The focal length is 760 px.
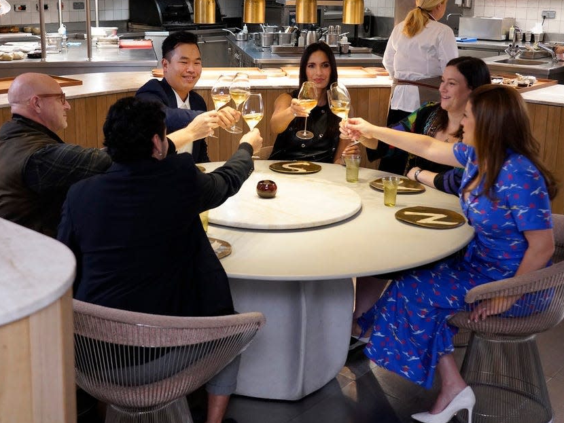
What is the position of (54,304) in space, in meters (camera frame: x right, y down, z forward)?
(-0.38, 0.15, 1.26)

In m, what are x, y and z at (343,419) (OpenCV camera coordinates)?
(0.23, 0.79, 2.89)

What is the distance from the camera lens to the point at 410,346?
2.81m

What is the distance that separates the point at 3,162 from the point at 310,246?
114cm

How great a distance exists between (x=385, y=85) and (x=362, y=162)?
1.89 feet

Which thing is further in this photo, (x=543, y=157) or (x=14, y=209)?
(x=543, y=157)

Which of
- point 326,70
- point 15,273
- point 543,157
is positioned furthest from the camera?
point 543,157

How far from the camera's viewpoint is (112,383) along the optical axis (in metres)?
2.17

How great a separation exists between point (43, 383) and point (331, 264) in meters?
1.32

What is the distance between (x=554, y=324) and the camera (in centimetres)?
272

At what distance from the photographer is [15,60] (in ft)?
21.4

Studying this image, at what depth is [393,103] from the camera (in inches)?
208

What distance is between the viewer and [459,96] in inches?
138

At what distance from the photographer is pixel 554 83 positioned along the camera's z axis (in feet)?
18.2

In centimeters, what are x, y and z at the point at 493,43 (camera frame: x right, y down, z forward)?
(239, -190, 859)

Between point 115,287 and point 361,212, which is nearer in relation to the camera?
point 115,287

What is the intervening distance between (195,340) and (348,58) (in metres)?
5.91

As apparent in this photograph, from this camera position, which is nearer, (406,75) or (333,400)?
(333,400)

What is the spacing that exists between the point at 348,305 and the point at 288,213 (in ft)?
1.41

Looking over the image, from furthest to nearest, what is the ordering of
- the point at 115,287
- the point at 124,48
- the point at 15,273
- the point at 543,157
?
1. the point at 124,48
2. the point at 543,157
3. the point at 115,287
4. the point at 15,273

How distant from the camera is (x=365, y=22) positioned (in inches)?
392

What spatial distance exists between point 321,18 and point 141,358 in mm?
7838

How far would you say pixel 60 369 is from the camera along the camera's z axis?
1319 millimetres
